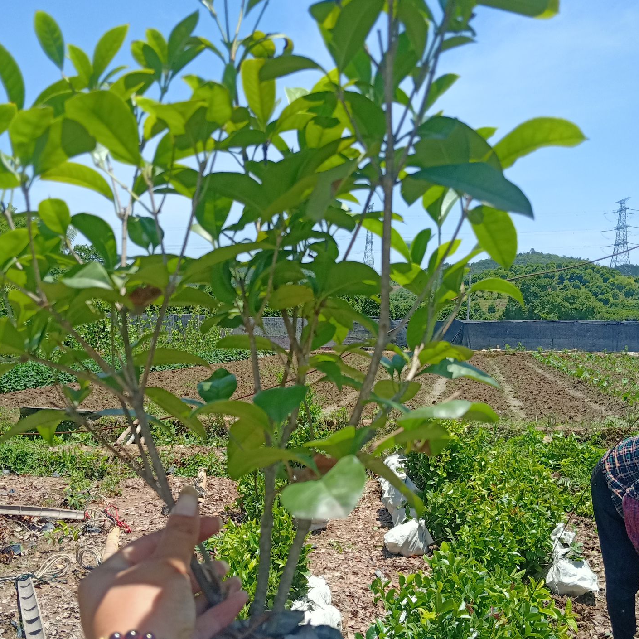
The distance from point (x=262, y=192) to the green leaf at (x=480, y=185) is 8.0 in.
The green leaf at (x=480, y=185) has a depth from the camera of 23.3 in.
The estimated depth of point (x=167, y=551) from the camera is 27.0 in.
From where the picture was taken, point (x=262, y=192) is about 27.7 in away.
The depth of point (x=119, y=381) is 28.5 in.
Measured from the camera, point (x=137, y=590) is 26.0 in away.
